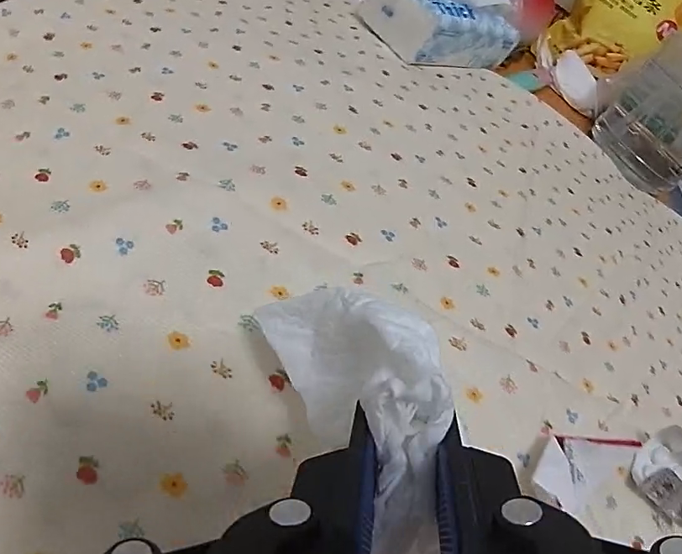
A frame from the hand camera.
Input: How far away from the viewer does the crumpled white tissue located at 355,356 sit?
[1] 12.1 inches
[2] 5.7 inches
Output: [2]
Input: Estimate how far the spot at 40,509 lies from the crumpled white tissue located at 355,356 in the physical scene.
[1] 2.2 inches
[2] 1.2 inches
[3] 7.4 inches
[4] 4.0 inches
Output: [4]
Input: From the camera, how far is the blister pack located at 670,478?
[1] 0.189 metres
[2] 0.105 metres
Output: [1]
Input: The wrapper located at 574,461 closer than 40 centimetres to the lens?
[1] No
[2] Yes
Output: [2]
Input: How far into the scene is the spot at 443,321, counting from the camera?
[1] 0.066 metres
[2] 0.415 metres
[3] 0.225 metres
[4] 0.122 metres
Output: [3]
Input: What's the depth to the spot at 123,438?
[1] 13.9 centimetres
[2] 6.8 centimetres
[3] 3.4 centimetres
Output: [1]
